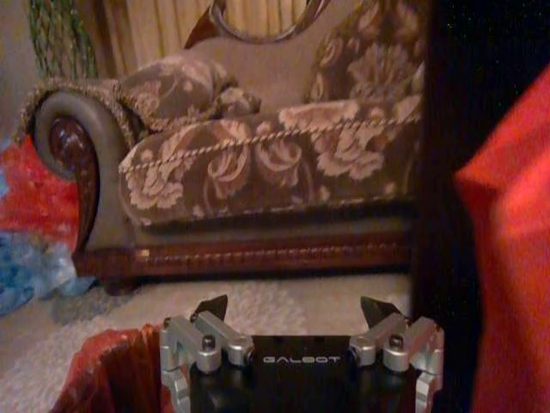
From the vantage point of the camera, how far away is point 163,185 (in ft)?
2.884

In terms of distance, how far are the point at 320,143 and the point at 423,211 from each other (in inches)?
14.45

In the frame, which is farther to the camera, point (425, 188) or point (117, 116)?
point (117, 116)

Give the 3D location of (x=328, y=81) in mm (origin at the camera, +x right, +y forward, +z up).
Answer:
(255, 1390, 486)

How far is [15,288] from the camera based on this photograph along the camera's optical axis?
1.130m

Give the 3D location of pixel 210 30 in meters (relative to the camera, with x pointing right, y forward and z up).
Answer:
(-0.428, 1.765, 0.860)

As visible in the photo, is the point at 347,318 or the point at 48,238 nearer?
the point at 347,318

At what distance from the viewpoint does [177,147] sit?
2.875 feet

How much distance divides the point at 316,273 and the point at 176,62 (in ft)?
2.748

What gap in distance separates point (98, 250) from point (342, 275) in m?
0.937

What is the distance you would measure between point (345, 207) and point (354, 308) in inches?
10.54

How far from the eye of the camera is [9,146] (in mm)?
1346

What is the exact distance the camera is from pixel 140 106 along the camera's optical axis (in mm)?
960

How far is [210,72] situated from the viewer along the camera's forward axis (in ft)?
4.427

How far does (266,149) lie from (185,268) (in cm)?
48.2

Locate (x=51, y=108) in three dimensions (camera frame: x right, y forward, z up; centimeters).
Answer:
(-74.7, 91.4, 25.4)

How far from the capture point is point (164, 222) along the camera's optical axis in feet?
3.029

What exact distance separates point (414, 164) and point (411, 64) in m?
0.746

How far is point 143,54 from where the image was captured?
2.428 meters

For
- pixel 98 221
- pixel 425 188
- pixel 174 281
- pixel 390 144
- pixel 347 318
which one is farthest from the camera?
pixel 174 281

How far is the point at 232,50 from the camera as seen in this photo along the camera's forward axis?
1.718 metres

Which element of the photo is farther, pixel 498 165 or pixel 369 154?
pixel 369 154

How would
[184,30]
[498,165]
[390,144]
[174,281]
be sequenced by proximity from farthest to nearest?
[184,30], [174,281], [390,144], [498,165]
